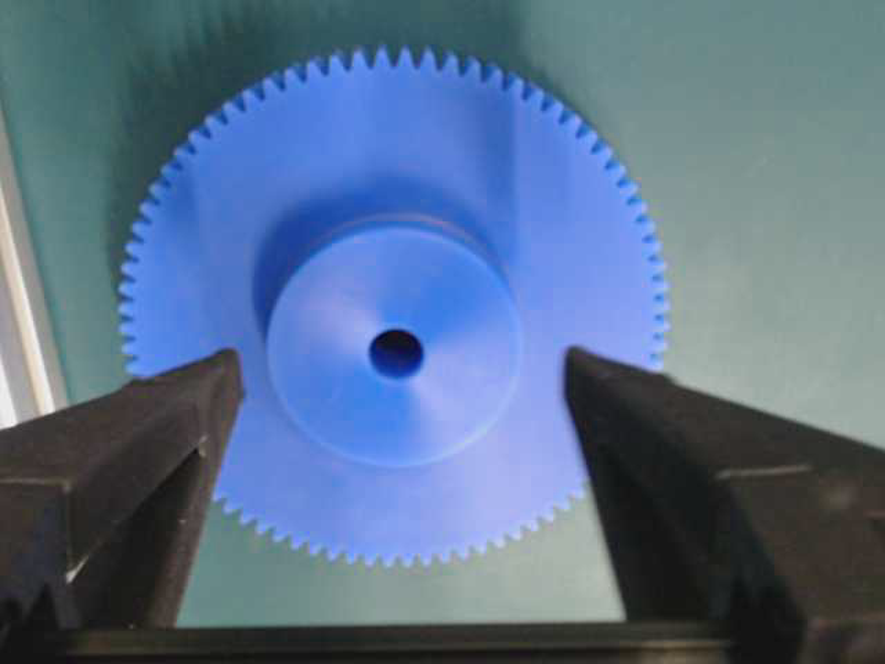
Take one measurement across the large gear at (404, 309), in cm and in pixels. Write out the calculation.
Physical size ≈ 12.5 cm
Edges: (252, 88), (548, 518)
Apparent size = √((548 − 252)² + (518 − 88)²) = 522 px
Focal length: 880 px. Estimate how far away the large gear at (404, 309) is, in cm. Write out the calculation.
Distance = focal length × physical size ÷ apparent size = 880 × 12.5 ÷ 522 = 21.1 cm
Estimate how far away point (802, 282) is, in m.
0.215
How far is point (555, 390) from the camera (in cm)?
21.0
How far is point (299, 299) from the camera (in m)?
0.190
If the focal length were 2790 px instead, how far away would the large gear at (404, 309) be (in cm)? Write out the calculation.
Distance = focal length × physical size ÷ apparent size = 2790 × 12.5 ÷ 522 = 66.8 cm
